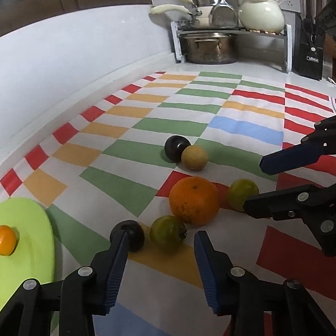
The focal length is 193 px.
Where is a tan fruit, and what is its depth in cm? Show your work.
Position in the image: (194, 158)
Endpoints: (184, 150), (204, 166)
Apparent size = √((204 − 184)² + (166 − 150)²) = 26 px
Real size ≈ 2.7 cm
Depth = focal length × real size ÷ apparent size = 193 × 2.7 ÷ 26 = 20.0 cm
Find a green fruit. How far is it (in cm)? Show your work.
Position in the image: (167, 233)
Endpoints: (157, 247), (177, 218)
Apparent size = √((177 − 157)² + (247 − 218)²) = 35 px
Real size ≈ 2.6 cm
Depth = focal length × real size ÷ apparent size = 193 × 2.6 ÷ 35 = 14.3 cm
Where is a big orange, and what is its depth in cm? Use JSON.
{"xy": [193, 200], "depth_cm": 14.0}
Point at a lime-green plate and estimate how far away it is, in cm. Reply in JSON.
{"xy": [37, 224], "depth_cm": 17.2}
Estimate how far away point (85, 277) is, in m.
0.07
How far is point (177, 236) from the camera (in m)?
0.14
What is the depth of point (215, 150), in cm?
22.4
